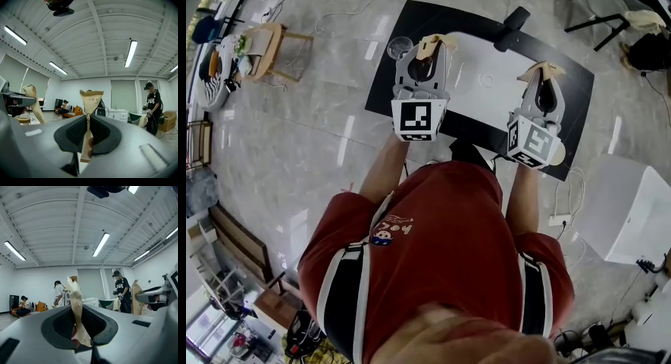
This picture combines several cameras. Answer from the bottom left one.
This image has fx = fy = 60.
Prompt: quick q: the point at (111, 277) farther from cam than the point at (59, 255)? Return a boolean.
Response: True

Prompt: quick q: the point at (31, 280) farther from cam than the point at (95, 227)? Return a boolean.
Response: True

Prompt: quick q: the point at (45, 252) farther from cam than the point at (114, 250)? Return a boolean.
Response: False

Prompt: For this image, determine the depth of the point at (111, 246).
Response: 2.4 m.

